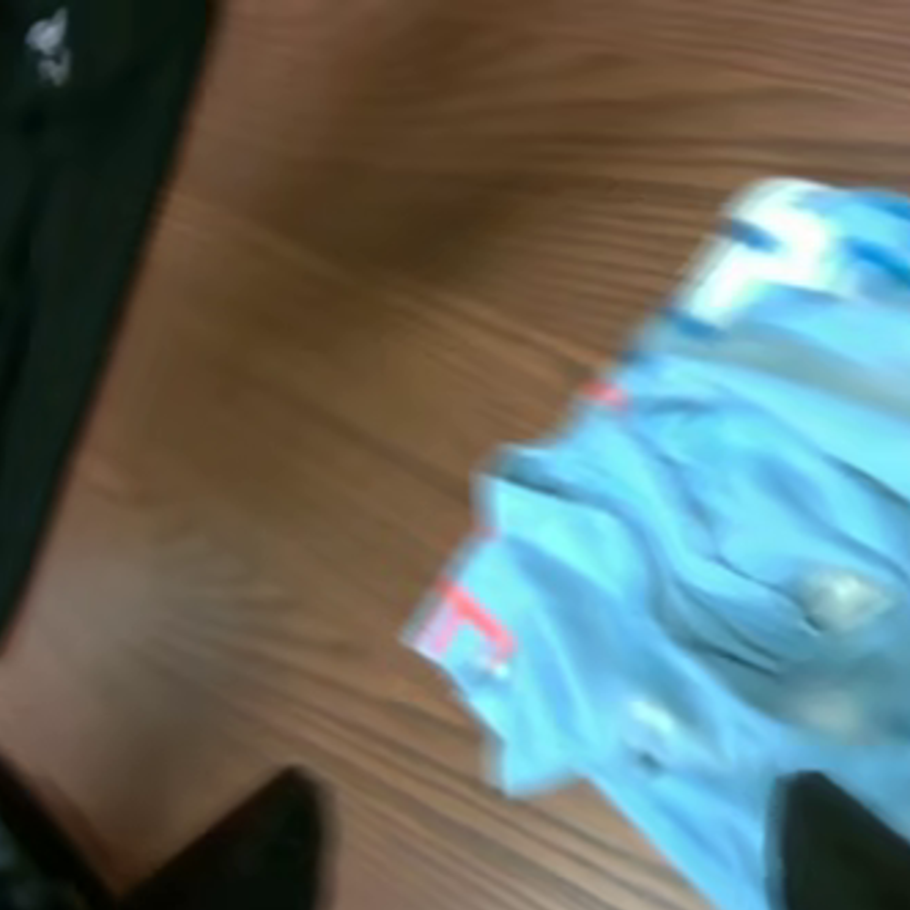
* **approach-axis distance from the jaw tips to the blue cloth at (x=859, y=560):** 15.3 centimetres
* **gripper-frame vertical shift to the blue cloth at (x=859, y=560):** 5.3 centimetres down
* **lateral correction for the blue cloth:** Right
